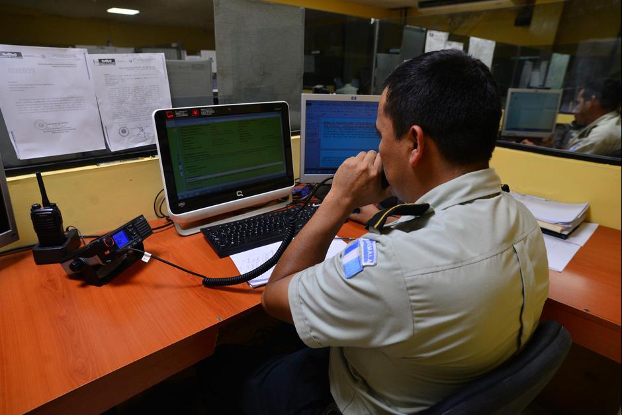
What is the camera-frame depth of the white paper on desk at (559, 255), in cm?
124.5
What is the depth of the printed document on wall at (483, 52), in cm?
310.2
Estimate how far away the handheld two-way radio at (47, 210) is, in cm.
103.0
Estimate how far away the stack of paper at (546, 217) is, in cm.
143.1
